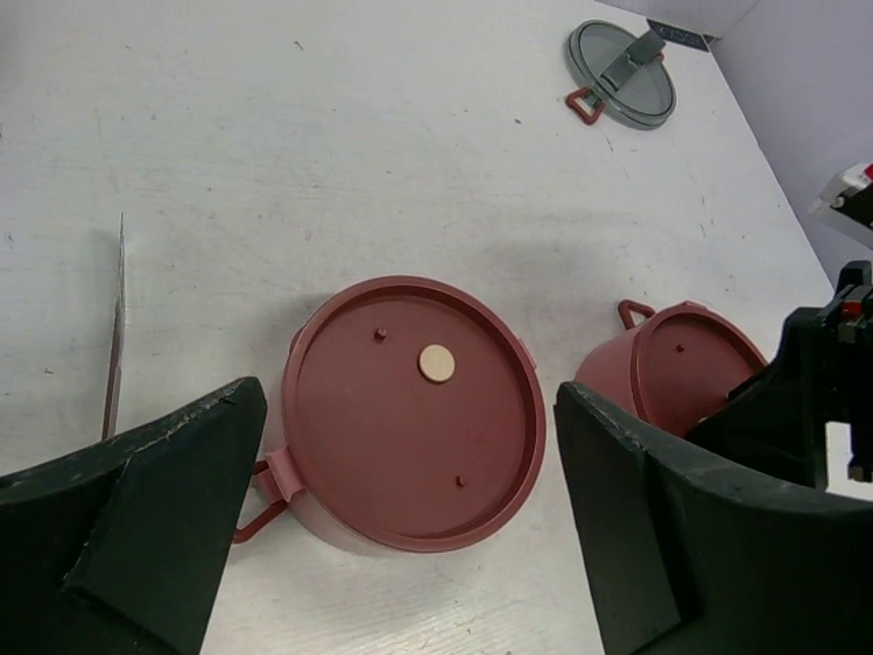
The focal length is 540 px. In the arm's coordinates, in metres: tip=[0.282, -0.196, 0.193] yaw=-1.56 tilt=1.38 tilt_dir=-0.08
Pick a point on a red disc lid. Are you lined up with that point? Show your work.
Red disc lid: at (413, 399)
Where the gripper would land if it went straight down: (310, 473)
Offset right in the image ≈ 0.051 m
Offset up in the image ≈ 0.044 m
Image right, in the arm's axes = (cos(yaw), sin(yaw)) = (cos(-1.56), sin(-1.56)) = (0.011, -1.000)
Image up, in the arm's axes = (-sin(yaw), cos(yaw)) = (1.000, 0.011)
Move = offset right · image right + offset up · image up = 0.051 · (0.011, -1.000) + 0.044 · (1.000, 0.011) = (0.045, -0.051) m
Goal = tip + move = (0.282, -0.196) + (0.045, -0.051) = (0.327, -0.247) m
Length of the move = √(0.045² + (-0.051)²) = 0.068 m
Lined up (within 0.02 m)? 0.068 ≥ 0.02, so no
